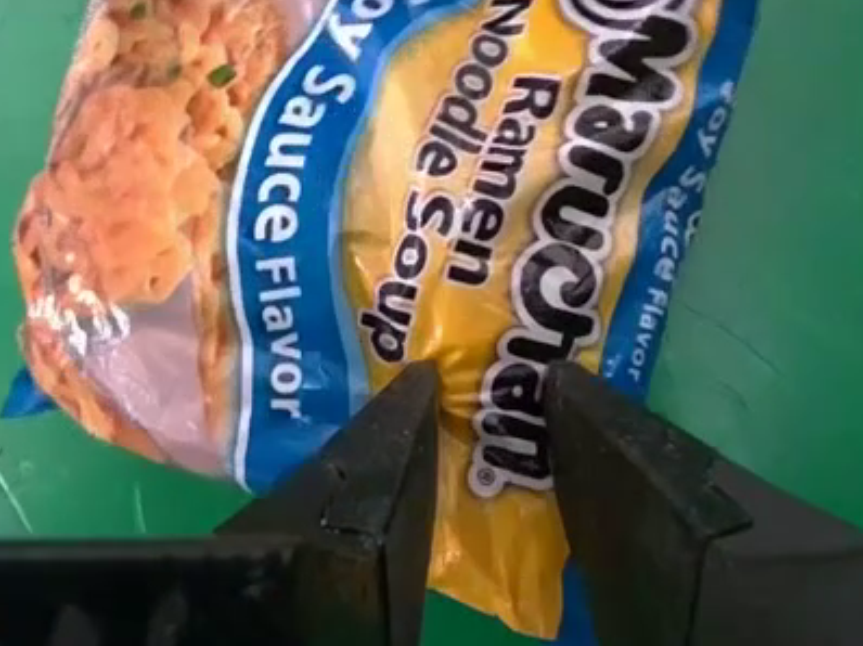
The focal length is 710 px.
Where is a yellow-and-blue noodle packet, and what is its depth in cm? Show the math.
Position in the image: (404, 81)
Opposite edges: (75, 62), (678, 263)
Span in pixels = sqrt((678 - 75)^2 + (263 - 62)^2) = 636 px
Actual span ≈ 11.4 cm
Distance from the camera = focal length * actual span / span in pixels = 710 * 11.4 / 636 = 12.7 cm
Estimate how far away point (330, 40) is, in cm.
12.0
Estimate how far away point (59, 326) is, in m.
0.12
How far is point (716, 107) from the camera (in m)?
0.11
